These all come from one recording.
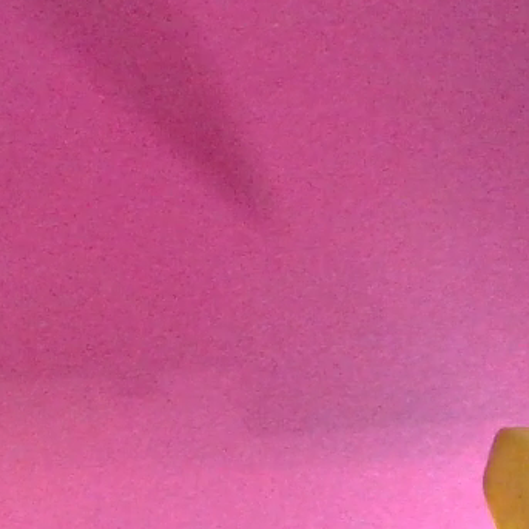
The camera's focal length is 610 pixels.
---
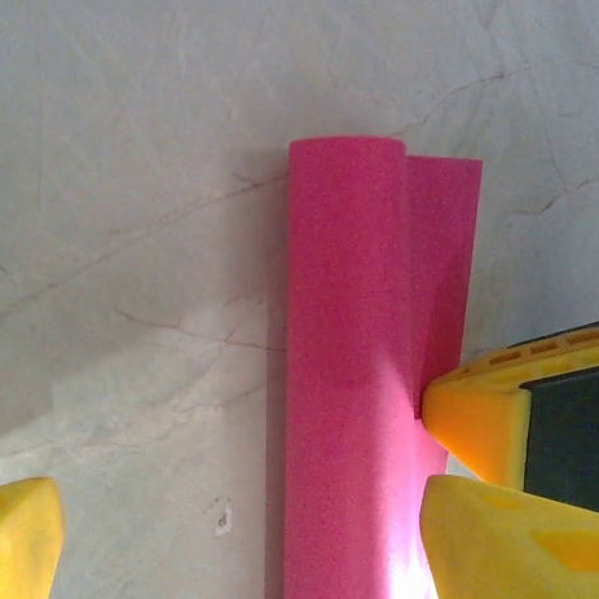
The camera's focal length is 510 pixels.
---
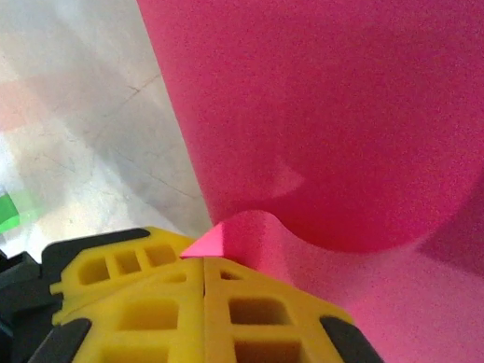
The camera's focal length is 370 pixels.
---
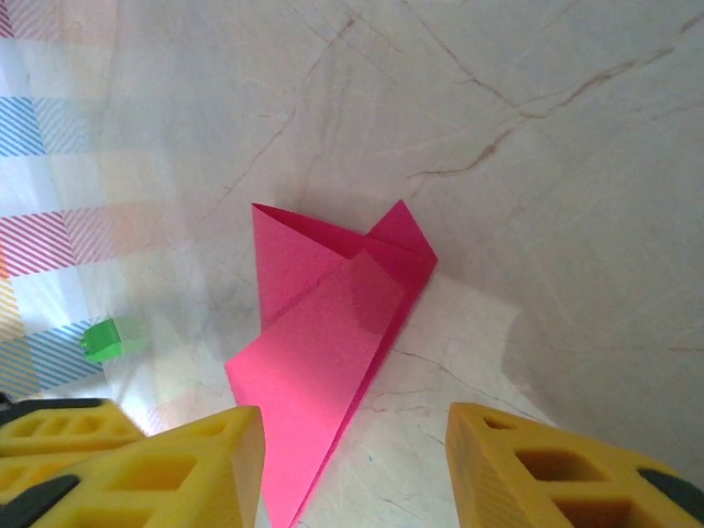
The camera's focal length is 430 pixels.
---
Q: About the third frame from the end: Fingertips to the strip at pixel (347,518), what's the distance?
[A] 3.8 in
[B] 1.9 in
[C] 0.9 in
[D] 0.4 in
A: [B] 1.9 in
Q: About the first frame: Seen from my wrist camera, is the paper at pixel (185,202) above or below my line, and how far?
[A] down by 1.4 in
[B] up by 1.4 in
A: [B] up by 1.4 in
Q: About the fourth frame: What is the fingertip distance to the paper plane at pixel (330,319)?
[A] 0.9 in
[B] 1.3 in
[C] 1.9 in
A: [C] 1.9 in
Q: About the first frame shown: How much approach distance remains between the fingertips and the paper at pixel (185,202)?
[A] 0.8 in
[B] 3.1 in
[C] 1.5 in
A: [A] 0.8 in
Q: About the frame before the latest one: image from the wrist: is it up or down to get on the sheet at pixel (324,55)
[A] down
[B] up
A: [B] up
